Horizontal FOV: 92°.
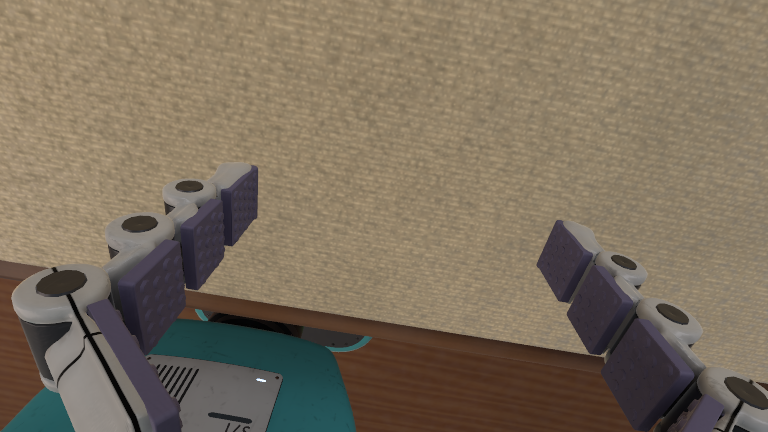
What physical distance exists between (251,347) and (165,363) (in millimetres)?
103

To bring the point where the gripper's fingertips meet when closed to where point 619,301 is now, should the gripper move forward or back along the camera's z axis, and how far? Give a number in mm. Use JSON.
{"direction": "back", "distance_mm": 43}

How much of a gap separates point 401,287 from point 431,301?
26 mm

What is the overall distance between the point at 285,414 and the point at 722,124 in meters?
0.485

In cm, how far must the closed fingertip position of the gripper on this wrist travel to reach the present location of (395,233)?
10.2

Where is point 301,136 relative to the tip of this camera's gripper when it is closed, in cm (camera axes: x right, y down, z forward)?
(-5.7, -4.8, 7.2)

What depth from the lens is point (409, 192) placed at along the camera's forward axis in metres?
0.236

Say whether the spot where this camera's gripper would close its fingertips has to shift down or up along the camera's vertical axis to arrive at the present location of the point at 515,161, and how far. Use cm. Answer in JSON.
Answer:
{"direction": "up", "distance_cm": 3.3}

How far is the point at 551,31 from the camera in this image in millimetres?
191

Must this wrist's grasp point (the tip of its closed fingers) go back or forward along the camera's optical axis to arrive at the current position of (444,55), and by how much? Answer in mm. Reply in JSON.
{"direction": "forward", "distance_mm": 48}

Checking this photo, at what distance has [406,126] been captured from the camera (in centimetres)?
21.6

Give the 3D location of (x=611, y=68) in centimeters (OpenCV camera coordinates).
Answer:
(12.0, -7.8, 19.8)

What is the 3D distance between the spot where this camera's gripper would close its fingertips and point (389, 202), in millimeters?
91

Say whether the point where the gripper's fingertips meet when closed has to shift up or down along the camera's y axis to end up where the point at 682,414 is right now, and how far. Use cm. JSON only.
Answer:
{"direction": "down", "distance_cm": 4.2}

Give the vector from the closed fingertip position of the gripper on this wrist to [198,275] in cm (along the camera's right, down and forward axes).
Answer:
(-6.2, 1.7, -4.2)

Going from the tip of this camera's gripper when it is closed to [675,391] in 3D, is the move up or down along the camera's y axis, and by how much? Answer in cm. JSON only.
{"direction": "down", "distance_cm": 4.0}

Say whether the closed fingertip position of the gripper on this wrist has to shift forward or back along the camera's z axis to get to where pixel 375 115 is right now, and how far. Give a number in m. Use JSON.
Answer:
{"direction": "forward", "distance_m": 0.065}

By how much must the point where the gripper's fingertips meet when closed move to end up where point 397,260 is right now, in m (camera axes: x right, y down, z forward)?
(0.001, 0.030, 0.111)

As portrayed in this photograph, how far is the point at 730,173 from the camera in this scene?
222mm

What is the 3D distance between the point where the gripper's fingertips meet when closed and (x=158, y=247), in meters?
0.087
